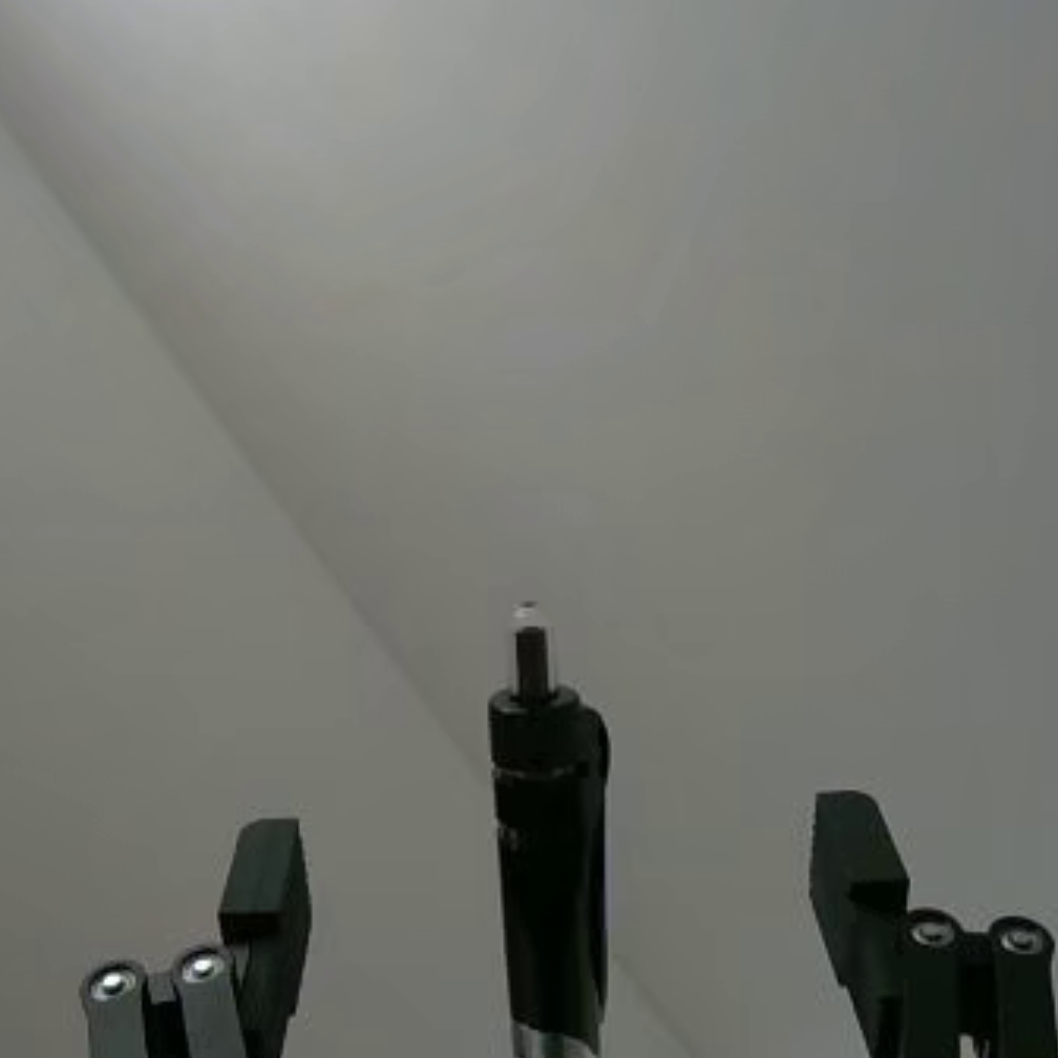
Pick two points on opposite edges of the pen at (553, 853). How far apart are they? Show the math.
True size ≈ 1.4 cm
Edges: (499, 853), (606, 853)
Apparent size = 606 - 499 = 107 px
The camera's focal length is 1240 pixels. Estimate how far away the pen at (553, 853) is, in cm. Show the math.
Depth = focal length × true size / apparent size = 1240 × 1.4 / 107 = 16.2 cm
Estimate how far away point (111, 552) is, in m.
0.862
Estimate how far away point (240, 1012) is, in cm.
14.3
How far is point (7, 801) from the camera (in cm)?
79.0
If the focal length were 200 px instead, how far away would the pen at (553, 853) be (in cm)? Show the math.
Depth = focal length × true size / apparent size = 200 × 1.4 / 107 = 2.6 cm
